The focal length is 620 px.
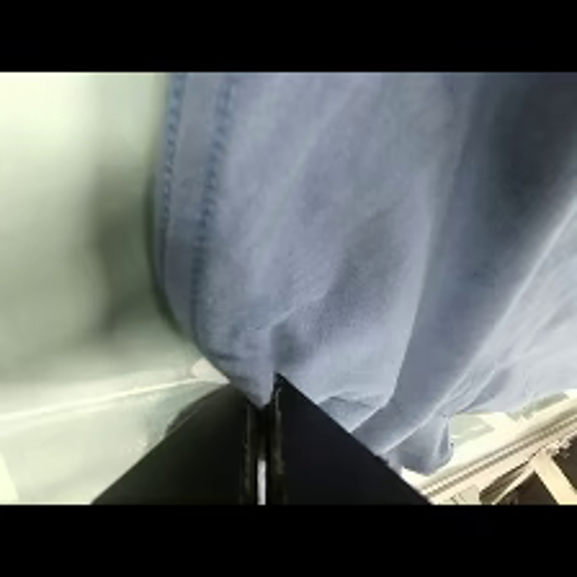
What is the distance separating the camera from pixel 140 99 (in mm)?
96

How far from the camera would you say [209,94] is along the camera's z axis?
98 millimetres

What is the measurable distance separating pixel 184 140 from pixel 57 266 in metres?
0.032

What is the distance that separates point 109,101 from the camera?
0.094 metres

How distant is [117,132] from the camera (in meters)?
0.098

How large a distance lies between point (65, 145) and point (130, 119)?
11 millimetres

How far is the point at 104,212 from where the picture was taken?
0.353ft

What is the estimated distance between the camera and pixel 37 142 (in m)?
0.093

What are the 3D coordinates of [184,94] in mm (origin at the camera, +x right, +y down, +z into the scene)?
(-13, -33, 98)

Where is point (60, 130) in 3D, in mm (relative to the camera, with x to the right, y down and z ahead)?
(-31, -25, 93)

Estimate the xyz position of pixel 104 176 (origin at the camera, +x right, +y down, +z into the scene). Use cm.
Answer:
(-2.7, -2.0, 10.3)

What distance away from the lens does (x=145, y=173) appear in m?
0.106

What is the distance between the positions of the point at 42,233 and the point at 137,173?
0.019 meters

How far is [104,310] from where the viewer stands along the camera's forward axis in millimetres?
125

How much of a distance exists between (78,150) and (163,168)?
0.016 meters

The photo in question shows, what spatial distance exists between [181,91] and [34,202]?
3.0 centimetres

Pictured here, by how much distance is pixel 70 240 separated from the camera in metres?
0.109
